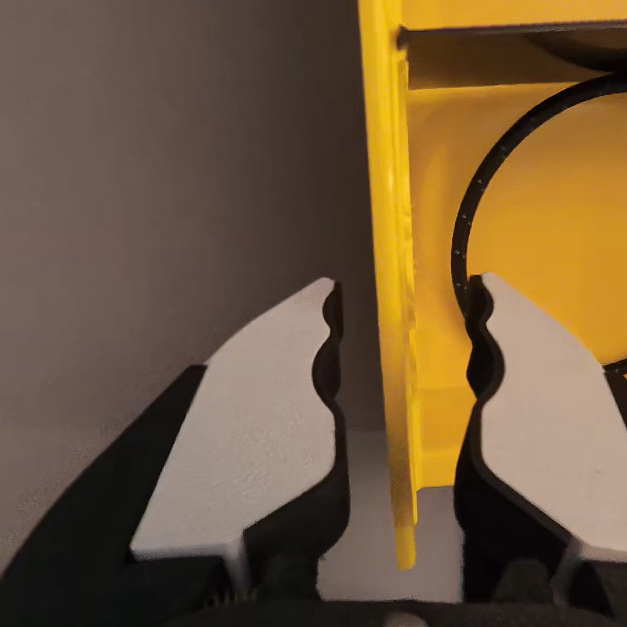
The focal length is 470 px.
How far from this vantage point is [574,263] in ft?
0.626

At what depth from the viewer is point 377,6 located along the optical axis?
99 millimetres

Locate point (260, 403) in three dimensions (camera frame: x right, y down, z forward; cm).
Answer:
(-0.8, 1.6, 8.8)

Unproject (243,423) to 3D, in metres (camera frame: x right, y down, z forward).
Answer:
(-0.011, 0.019, 0.084)

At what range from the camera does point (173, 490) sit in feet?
0.244

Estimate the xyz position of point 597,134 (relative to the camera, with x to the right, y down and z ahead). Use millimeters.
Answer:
(118, -75, 176)

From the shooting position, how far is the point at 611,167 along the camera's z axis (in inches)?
7.00

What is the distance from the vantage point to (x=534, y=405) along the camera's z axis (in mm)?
78

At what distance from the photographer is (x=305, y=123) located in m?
0.194

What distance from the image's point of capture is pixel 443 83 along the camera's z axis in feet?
0.563

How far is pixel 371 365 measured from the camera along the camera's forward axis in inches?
8.67

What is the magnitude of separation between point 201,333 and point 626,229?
0.639ft

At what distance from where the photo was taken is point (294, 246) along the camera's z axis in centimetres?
20.9
